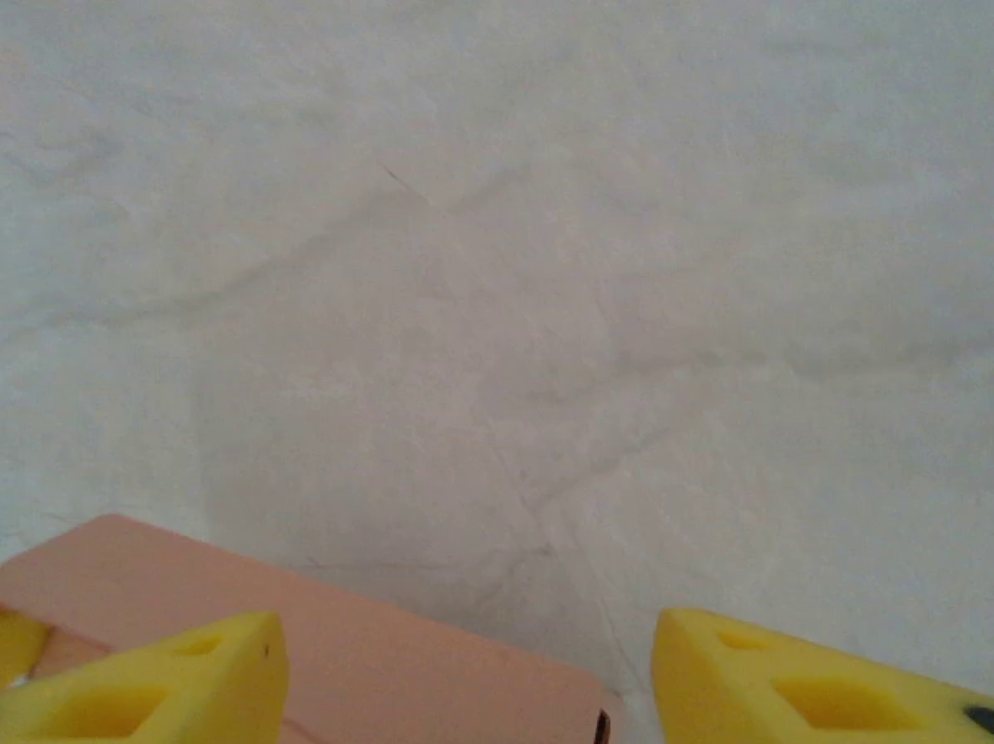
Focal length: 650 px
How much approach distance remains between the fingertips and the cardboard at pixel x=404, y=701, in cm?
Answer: 2.6
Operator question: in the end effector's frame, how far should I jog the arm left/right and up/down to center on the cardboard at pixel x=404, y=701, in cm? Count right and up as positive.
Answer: (-1.3, -4.4)
